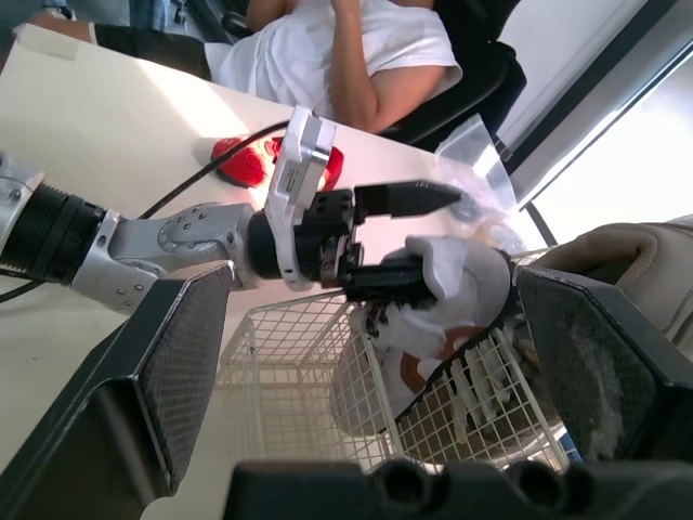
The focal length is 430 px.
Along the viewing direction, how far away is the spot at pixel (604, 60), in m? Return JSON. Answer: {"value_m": 0.966}
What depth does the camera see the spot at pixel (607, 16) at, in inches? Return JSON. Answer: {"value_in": 37.2}
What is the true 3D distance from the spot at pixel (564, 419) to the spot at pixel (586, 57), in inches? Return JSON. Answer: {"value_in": 45.4}
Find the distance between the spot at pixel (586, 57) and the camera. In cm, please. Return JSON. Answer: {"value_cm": 98.4}
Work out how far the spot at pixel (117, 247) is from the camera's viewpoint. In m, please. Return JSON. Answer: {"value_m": 0.262}
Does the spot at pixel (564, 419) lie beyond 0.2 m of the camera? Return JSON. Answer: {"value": false}
